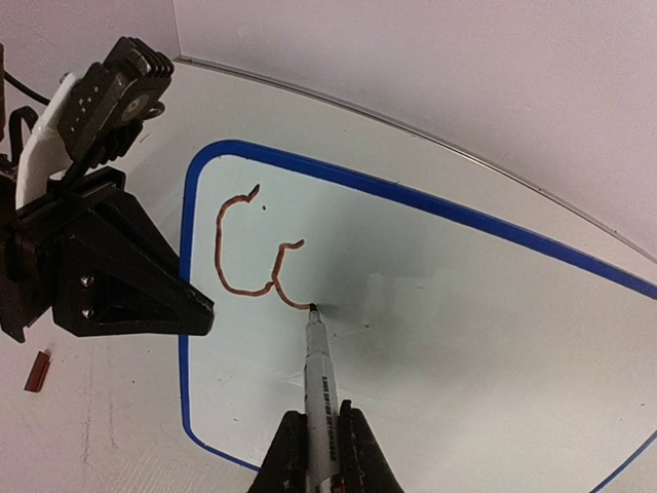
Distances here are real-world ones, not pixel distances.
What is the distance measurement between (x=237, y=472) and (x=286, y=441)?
0.210 metres

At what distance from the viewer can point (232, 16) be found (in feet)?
1.640

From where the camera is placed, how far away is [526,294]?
12.5 cm

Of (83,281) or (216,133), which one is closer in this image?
(83,281)

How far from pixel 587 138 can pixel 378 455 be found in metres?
0.492

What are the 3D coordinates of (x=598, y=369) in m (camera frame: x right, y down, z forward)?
(0.137, 0.060, 0.130)

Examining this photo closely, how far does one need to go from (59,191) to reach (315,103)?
1.369 feet

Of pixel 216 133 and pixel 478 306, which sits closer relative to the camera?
pixel 478 306

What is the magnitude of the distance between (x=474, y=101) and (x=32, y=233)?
49.4 cm

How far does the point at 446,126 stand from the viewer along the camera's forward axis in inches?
18.80

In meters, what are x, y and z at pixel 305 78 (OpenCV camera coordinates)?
(-0.025, -0.278, 0.536)

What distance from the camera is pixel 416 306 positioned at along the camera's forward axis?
0.138 meters

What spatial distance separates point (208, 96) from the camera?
1.632ft

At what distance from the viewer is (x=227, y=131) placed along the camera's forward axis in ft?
1.471

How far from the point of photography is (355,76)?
0.490 m

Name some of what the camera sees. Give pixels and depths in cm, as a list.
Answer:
- whiteboard [441,339]: 14.2 cm
- marker [319,380]: 10.3 cm

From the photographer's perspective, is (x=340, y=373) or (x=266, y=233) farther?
(x=340, y=373)

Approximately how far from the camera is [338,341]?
15.4 centimetres
